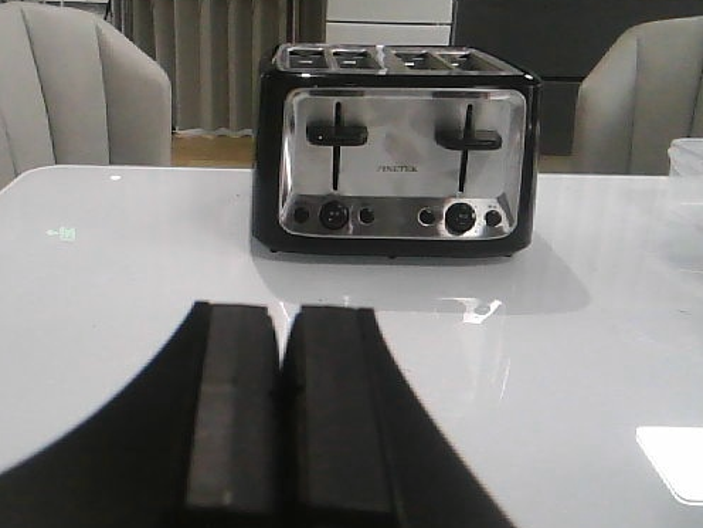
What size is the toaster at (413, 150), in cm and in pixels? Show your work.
Physical span ≈ 25.1 cm
Endpoints: (256, 145), (536, 155)
Span in the image = √((536 − 256)² + (155 − 145)²) = 280 px
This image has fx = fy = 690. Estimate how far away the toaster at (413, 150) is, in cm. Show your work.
Distance = focal length × physical span ÷ span in the image = 690 × 25.1 ÷ 280 = 61.9 cm
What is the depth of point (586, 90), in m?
1.640
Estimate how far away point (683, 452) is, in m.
0.407
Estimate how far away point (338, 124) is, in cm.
61.7
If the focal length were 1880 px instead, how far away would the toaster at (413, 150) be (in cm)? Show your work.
Distance = focal length × physical span ÷ span in the image = 1880 × 25.1 ÷ 280 = 168.5 cm
